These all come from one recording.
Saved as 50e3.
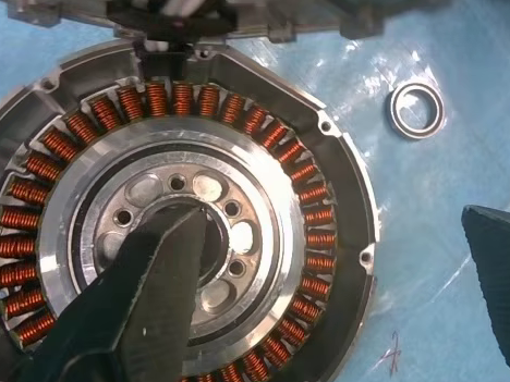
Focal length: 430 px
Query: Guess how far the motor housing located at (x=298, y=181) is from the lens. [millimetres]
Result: Around 119mm
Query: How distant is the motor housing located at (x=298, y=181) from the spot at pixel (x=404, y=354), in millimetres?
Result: Around 78mm
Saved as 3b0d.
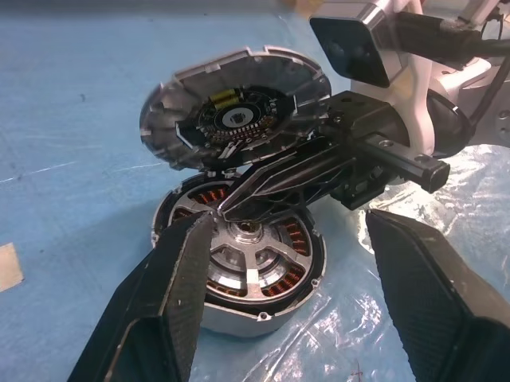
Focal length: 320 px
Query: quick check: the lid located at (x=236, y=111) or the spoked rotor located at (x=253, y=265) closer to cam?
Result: The lid
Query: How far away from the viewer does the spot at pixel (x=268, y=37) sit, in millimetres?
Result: Around 499mm
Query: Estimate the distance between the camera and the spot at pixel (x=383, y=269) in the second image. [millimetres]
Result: Around 94mm
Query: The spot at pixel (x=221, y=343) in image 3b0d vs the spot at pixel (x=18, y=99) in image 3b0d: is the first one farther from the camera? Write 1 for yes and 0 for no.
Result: 0
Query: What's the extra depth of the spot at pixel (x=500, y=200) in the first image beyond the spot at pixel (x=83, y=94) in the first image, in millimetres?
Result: Around 51mm
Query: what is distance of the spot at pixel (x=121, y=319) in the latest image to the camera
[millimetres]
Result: Around 60mm
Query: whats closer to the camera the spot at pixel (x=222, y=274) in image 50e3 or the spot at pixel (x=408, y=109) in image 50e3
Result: The spot at pixel (x=222, y=274) in image 50e3
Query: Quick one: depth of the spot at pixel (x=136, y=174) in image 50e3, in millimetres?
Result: Around 113mm
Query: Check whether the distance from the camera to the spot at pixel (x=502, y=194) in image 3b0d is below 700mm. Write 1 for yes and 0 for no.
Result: 1
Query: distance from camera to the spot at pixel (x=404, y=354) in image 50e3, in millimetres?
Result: Around 147mm
